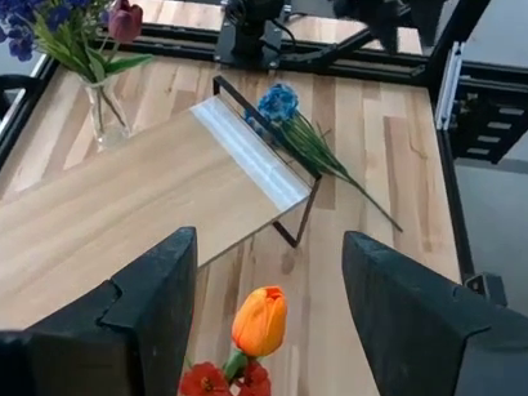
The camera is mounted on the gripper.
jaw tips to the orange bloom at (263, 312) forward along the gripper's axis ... 4.6in
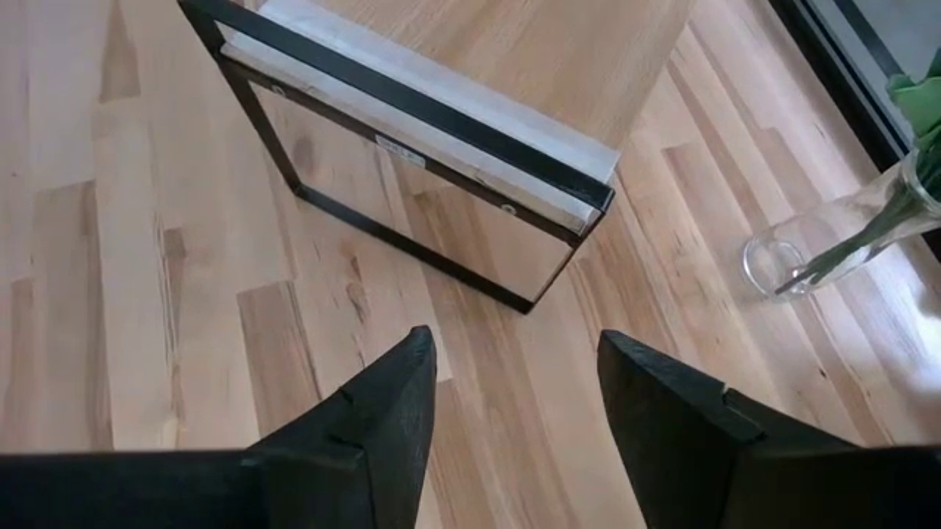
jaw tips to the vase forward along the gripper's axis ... 9.4in
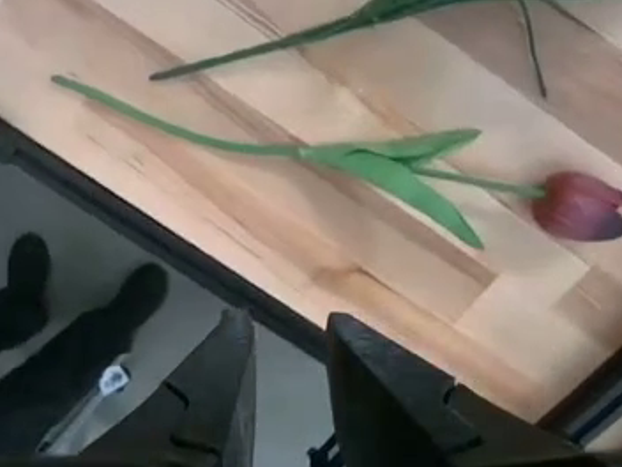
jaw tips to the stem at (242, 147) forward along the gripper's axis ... 9.5in
